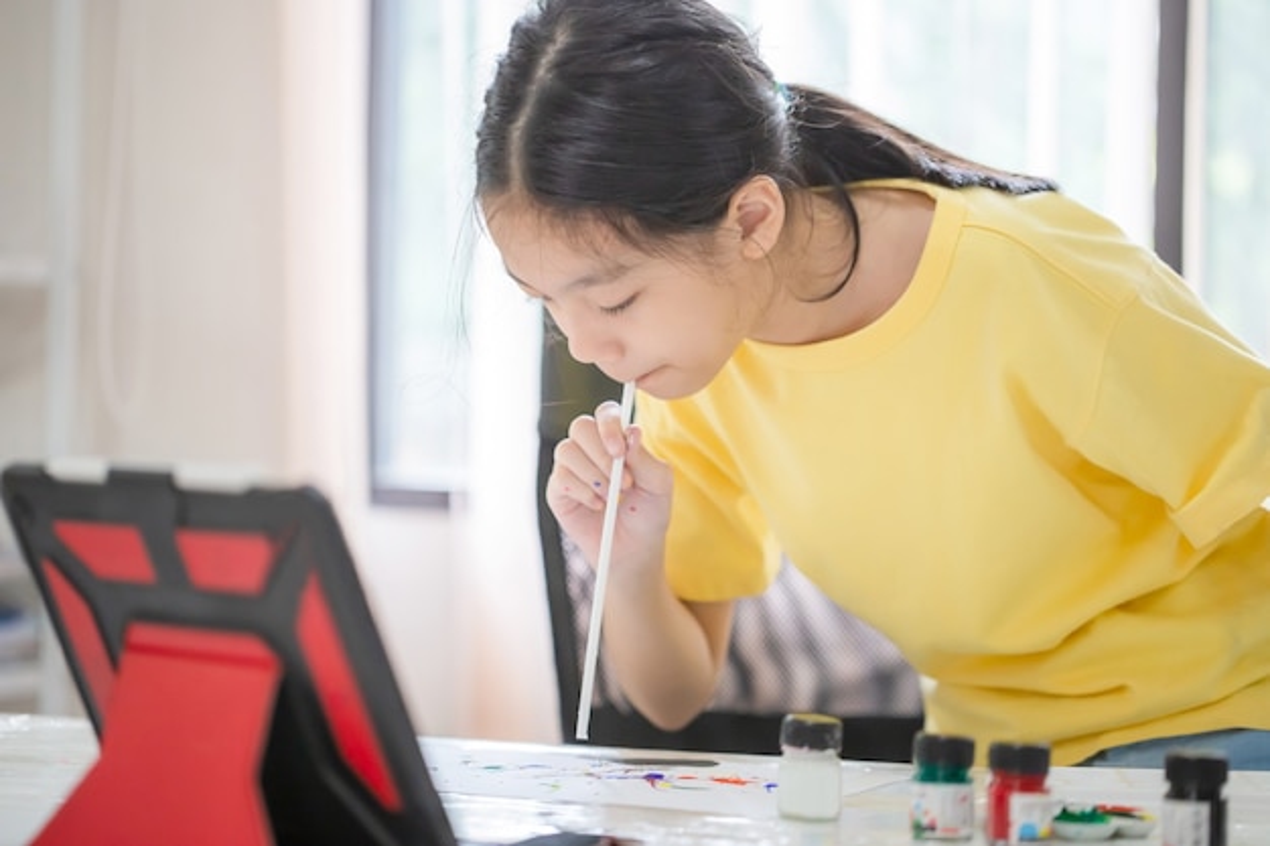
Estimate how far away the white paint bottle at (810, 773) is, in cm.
182.2
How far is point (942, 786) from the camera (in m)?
1.76
